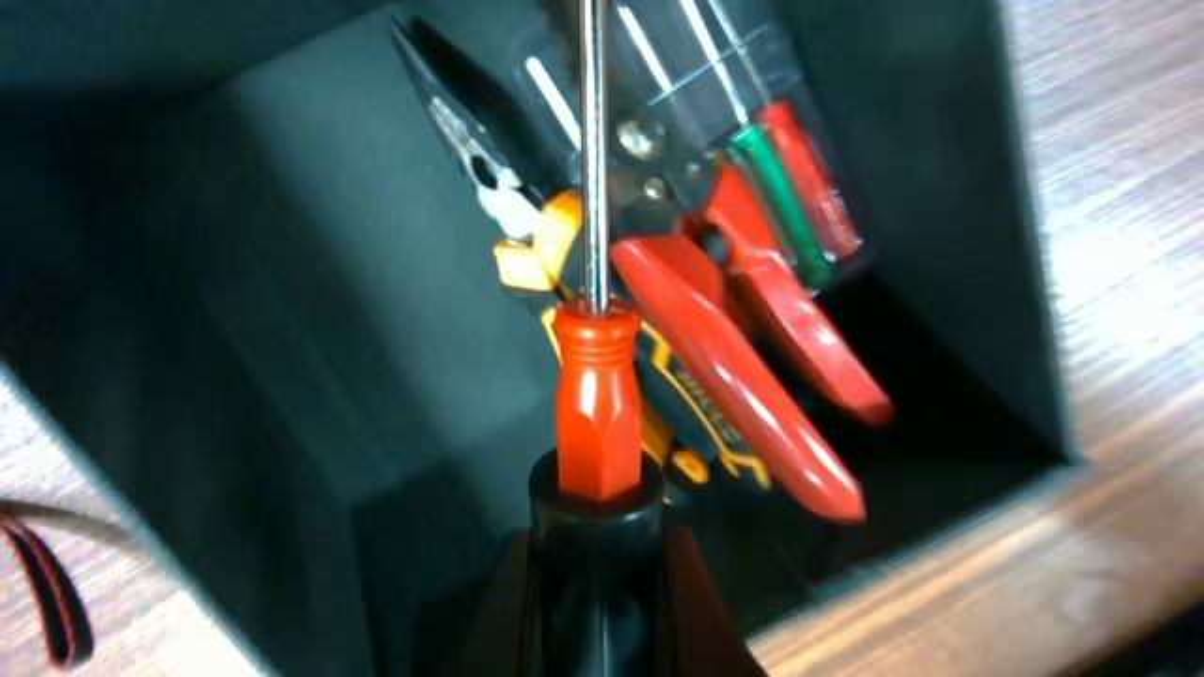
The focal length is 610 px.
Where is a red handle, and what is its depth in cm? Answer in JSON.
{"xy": [670, 273], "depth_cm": 14.7}
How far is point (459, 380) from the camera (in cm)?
19.8
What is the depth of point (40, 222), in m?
0.132
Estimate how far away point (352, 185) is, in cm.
17.6
